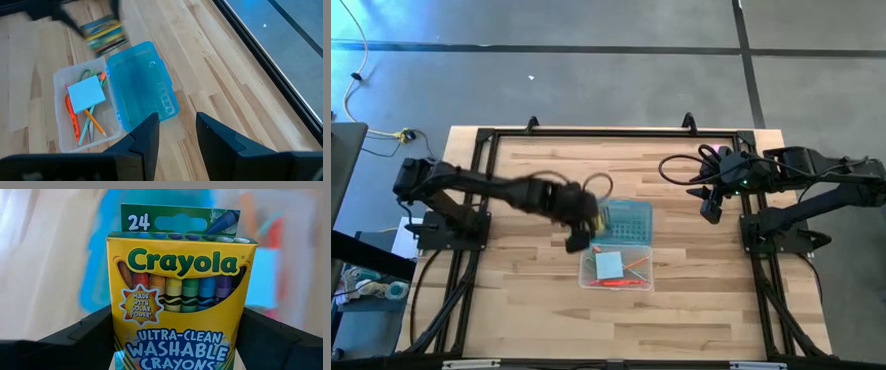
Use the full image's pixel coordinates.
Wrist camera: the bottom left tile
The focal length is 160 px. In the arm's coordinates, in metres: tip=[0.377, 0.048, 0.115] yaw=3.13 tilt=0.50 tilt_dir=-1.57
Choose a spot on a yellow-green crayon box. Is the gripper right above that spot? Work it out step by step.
Yellow-green crayon box: at (179, 290)
Going straight down, the gripper lands at: (177, 309)
Gap right in the image: about -0.002 m
Gap up in the image: about 0.009 m
Image right, in the arm's axes = (cos(yaw), sin(yaw)) = (cos(3.13), sin(3.13)) = (-1.000, 0.012)
Image up, in the arm's axes = (-sin(yaw), cos(yaw)) = (-0.012, -1.000)
Move = gap right * image right + gap up * image up = -0.002 * (-1.000, 0.012) + 0.009 * (-0.012, -1.000) = (0.002, -0.009) m
Target = tip + move = (0.377, 0.048) + (0.002, -0.009) = (0.379, 0.039) m
Length of the move = sqrt(0.002^2 + (-0.009)^2) = 0.009 m
Lined up (within 0.02 m)? 0.009 < 0.02, so yes
